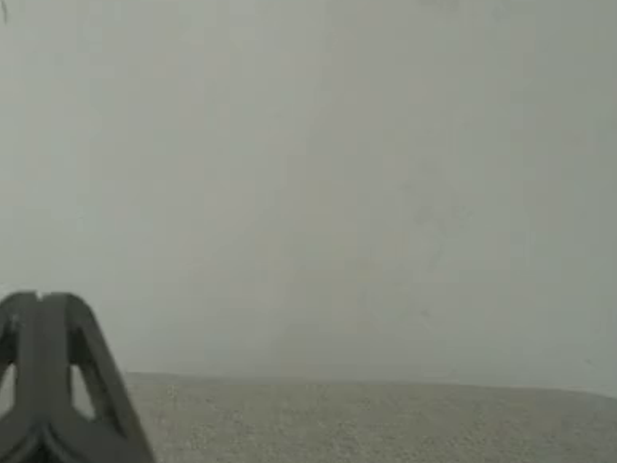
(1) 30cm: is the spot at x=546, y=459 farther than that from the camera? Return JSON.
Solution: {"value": true}
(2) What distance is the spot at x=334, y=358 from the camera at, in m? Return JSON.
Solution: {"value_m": 0.599}
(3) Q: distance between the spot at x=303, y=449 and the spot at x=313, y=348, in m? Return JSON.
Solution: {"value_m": 0.193}
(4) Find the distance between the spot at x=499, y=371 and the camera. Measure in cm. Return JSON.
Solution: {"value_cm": 62.3}
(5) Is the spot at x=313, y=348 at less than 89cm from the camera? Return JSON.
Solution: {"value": true}
